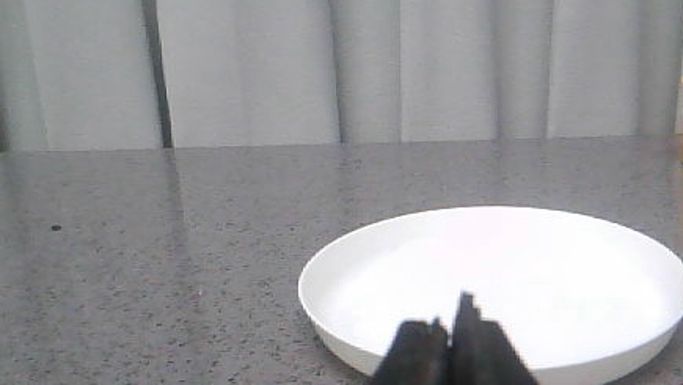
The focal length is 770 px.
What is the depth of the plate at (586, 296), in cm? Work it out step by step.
Real size ≈ 17.9 cm
Opposite edges: (301, 273), (680, 317)
Size in pixels = sqrt((680 - 301)^2 + (317 - 273)^2) = 382 px
Distance = focal length * real size / size in pixels = 770 * 17.9 / 382 = 36.1 cm
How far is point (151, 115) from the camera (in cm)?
69.5
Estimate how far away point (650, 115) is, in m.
0.721
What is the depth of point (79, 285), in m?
0.421
